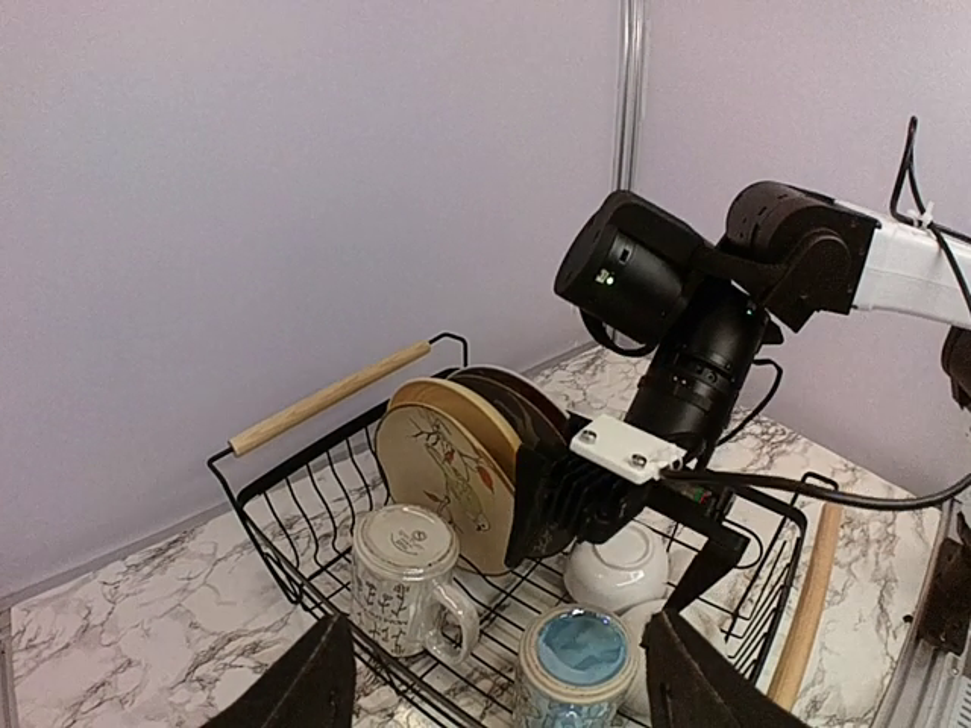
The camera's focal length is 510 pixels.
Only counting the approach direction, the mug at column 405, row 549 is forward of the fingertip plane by 23.1 cm.
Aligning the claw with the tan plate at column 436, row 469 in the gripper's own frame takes 6.2 cm left and 20.6 cm down.
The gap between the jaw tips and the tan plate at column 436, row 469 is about 42.1 cm.
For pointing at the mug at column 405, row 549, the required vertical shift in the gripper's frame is down.
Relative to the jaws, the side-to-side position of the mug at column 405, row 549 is 7.2 cm left.
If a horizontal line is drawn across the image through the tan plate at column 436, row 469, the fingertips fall below it.
